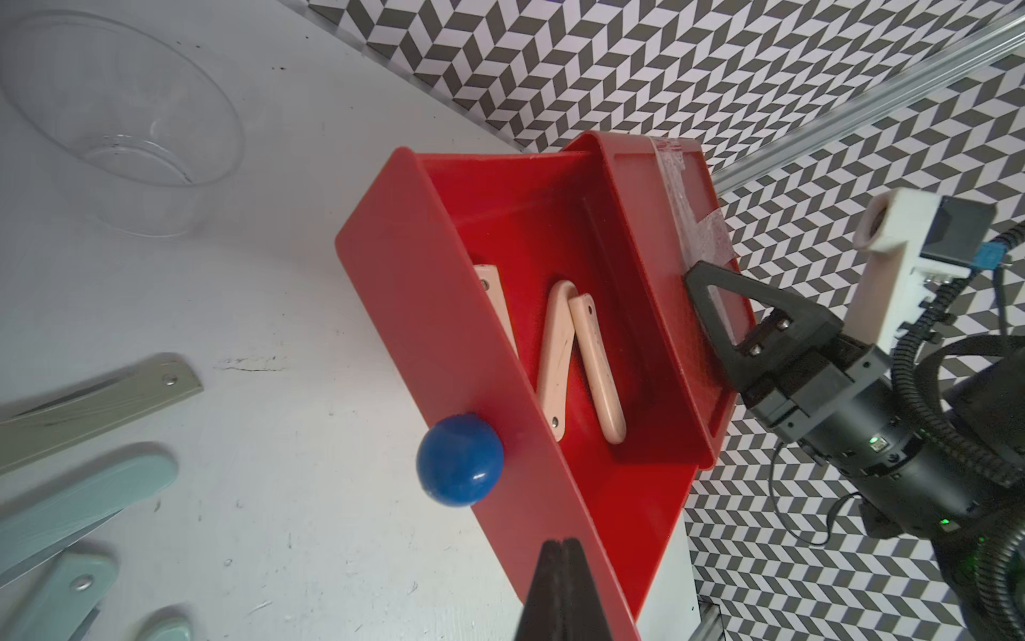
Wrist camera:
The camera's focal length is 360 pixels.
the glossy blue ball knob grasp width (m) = 0.03
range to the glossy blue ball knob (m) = 0.12
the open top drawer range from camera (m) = 0.13
